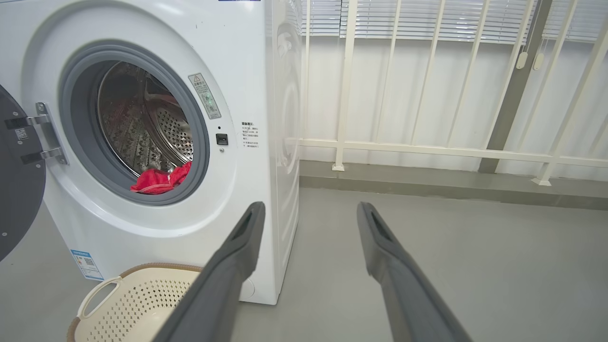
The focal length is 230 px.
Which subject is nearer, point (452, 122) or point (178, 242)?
point (178, 242)

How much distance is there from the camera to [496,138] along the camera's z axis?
1.259 meters

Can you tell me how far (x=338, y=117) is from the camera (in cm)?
133.3

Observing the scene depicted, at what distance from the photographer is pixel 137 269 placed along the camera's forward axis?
22.58 inches

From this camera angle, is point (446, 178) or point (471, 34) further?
point (446, 178)

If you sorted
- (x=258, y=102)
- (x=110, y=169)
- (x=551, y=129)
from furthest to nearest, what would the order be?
(x=551, y=129), (x=110, y=169), (x=258, y=102)

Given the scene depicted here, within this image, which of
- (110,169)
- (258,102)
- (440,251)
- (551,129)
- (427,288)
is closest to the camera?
(427,288)

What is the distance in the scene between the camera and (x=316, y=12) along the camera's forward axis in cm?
111.1

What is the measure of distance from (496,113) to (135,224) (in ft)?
5.362

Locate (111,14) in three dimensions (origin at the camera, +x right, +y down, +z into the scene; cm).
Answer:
(-32.7, -29.8, 37.6)

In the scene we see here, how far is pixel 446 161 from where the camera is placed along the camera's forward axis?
1450 mm

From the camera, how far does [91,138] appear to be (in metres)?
0.530

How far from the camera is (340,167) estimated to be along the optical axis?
140.1 centimetres

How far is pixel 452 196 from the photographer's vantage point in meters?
1.267

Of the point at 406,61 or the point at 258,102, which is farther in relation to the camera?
the point at 406,61

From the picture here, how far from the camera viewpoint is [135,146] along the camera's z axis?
0.773 metres

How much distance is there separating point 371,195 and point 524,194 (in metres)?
0.811

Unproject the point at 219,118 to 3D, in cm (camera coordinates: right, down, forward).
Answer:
(-15.7, -13.3, 43.7)

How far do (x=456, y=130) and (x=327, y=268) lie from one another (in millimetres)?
1095

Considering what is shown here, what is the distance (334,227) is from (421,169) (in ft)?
2.642

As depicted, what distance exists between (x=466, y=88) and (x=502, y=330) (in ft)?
3.554

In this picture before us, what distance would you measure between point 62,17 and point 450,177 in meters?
1.653

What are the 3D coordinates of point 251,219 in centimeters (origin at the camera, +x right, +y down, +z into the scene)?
(-2.1, 1.2, 9.5)
